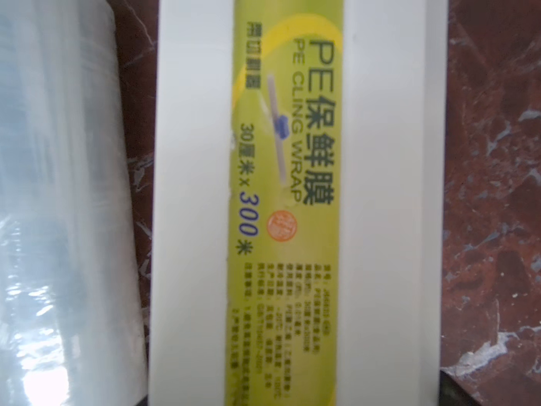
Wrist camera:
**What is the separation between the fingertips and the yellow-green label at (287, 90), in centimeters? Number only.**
8.9

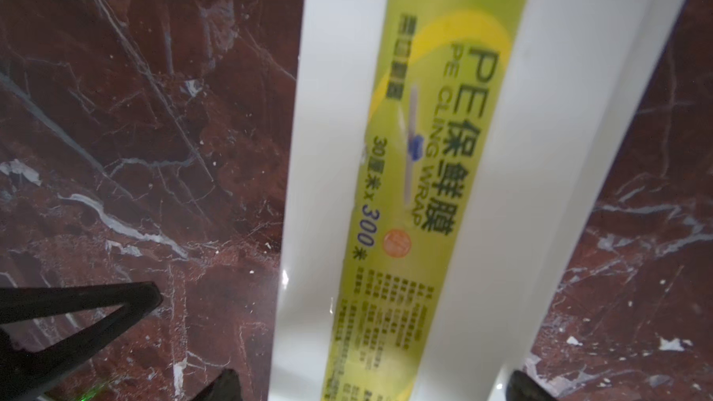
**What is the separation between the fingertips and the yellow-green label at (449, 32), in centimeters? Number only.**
10.2

